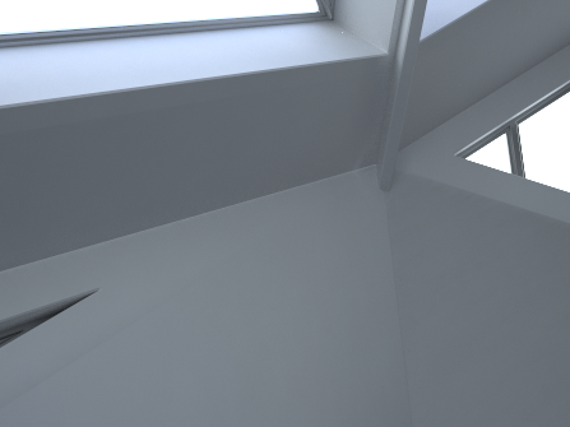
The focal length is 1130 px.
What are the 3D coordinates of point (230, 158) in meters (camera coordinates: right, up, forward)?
(-0.66, 0.65, 13.76)

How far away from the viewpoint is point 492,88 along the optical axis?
58.6 ft

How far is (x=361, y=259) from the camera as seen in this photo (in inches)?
642

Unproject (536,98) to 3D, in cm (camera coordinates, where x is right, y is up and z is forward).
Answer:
(401, 183, 1805)

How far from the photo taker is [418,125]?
56.7 ft

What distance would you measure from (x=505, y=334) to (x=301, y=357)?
3.93 meters

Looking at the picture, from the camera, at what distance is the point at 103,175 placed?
1194 centimetres

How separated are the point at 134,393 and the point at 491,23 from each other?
8024 mm

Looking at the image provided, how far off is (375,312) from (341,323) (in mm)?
932

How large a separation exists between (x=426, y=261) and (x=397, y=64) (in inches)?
125

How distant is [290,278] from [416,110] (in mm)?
3738

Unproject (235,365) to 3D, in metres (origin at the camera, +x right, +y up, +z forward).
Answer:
(-0.60, -1.83, 13.55)

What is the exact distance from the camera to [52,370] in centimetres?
1133

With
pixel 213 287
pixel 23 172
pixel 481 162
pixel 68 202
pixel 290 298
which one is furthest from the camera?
pixel 481 162

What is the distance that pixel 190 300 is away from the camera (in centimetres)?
1318

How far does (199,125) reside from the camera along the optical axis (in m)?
12.8

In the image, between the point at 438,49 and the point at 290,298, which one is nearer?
the point at 290,298

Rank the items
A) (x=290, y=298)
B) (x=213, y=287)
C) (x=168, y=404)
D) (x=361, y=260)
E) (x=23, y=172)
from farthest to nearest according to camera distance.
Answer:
(x=361, y=260), (x=290, y=298), (x=213, y=287), (x=168, y=404), (x=23, y=172)

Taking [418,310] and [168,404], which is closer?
[168,404]

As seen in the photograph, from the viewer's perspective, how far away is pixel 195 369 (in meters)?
13.0

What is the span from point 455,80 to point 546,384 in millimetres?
4796

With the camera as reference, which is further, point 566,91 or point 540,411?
point 566,91

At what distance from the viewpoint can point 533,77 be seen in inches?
714
